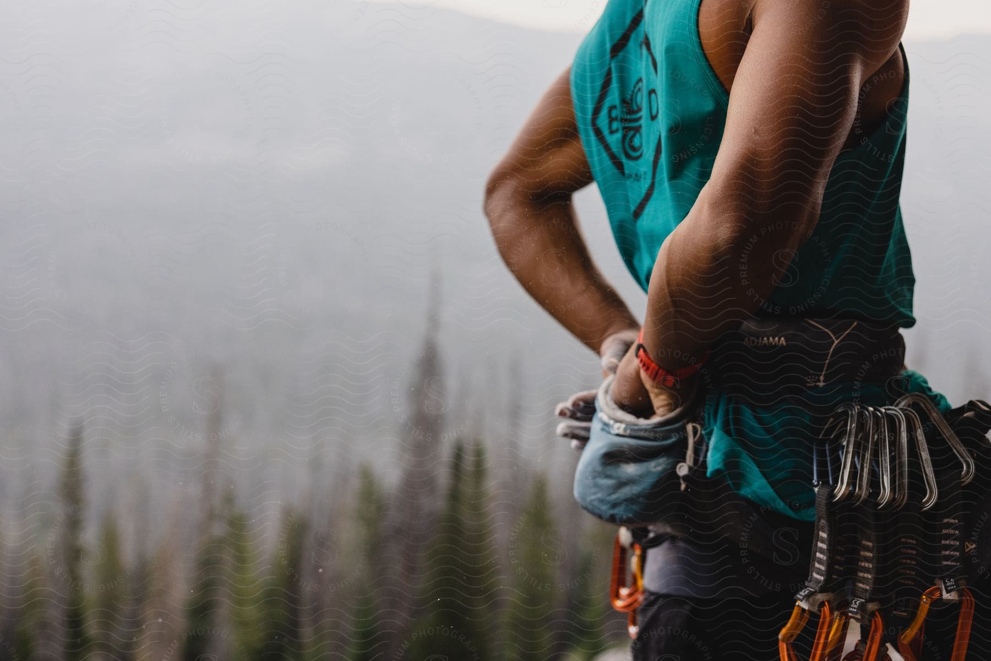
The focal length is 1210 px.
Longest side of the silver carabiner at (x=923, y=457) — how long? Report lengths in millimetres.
96 millimetres.
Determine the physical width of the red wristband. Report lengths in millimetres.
16 millimetres.
